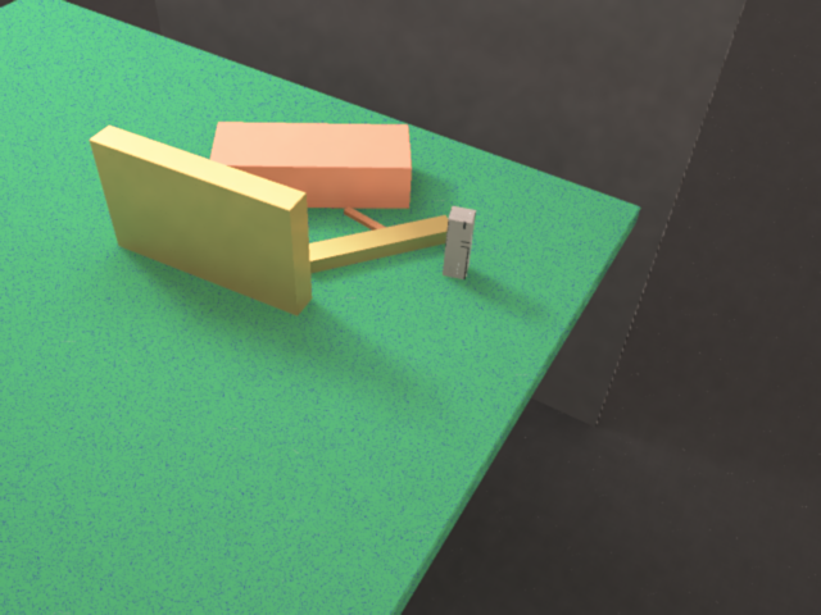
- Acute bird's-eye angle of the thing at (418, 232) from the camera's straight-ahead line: 66°
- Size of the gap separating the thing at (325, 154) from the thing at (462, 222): 110 mm
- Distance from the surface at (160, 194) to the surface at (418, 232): 302 mm
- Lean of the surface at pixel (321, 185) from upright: 0°
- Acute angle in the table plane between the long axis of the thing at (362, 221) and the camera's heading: 54°
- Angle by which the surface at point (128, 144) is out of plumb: 90°
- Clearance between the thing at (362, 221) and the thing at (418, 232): 5 mm
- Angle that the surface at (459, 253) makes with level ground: 90°
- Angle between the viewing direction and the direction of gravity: 45°
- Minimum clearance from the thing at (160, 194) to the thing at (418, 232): 33 mm
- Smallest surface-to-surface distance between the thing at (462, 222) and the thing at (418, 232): 33 mm
